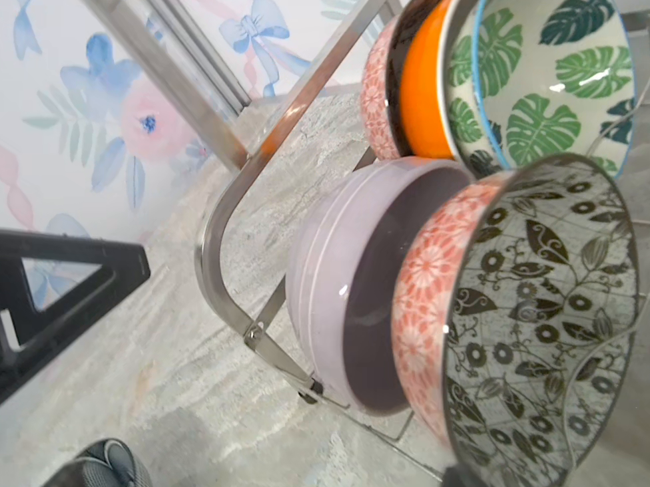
Question: Say which is more distant from the camera: the spot at pixel (242, 163) or the spot at pixel (632, 163).
Answer: The spot at pixel (632, 163).

Question: Say which is more distant from the camera: the spot at pixel (76, 428) or the spot at pixel (495, 18).
Answer: The spot at pixel (76, 428).

Question: Say which is more distant from the camera: the spot at pixel (549, 125) or the spot at pixel (521, 463).
Answer: The spot at pixel (549, 125).

Question: Determine whether the spot at pixel (216, 115) is positioned at a distance of less than 60 cm from the camera. True or false?
Answer: True.

